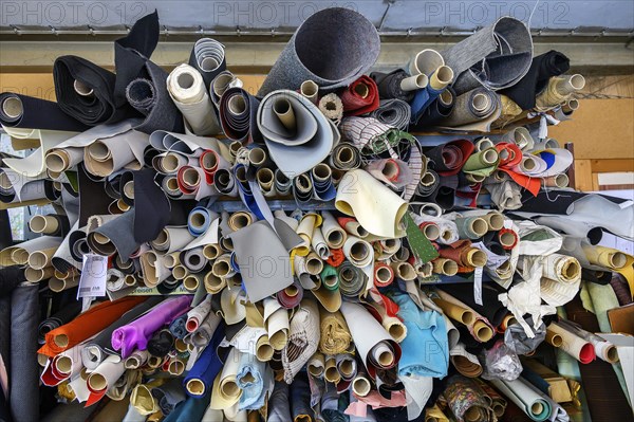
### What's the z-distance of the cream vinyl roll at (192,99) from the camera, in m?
Along the camera's viewing axis, the cream vinyl roll at (192,99) is 1.213 m out.

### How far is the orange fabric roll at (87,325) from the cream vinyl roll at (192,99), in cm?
Measured point to point, the orange fabric roll at (87,325) and the cream vinyl roll at (192,99) are 67.0 cm apart.

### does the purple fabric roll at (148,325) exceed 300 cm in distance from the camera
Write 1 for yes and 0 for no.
0

